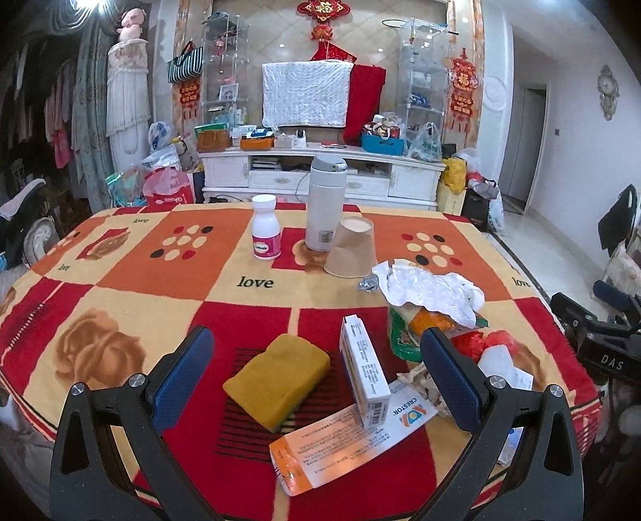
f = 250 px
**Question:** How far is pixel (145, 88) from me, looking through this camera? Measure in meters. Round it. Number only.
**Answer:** 1.5

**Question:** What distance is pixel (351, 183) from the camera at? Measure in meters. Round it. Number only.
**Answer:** 1.8

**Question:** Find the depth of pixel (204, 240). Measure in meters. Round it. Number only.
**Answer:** 0.5

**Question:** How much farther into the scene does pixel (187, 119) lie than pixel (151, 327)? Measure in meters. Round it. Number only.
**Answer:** 1.5

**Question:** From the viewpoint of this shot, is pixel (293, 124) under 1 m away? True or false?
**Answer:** false

